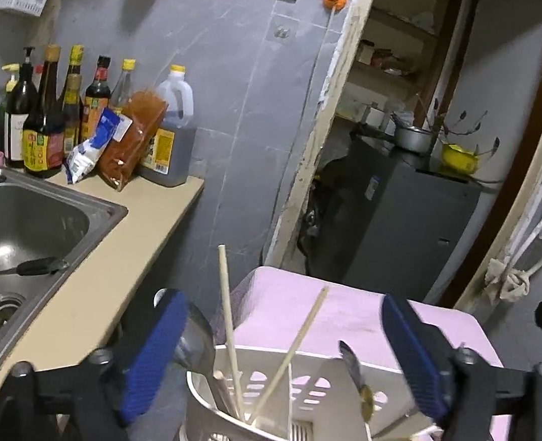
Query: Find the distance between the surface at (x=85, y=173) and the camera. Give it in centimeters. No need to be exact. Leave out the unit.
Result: 55
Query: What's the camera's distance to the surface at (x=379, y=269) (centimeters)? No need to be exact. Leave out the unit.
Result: 127
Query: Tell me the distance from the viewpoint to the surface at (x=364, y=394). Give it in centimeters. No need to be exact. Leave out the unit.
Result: 18
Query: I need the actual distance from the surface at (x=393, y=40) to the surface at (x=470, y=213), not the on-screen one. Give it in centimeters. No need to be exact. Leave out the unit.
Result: 127
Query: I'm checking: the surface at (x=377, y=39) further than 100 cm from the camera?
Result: yep
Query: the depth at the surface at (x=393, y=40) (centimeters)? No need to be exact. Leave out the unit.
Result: 168
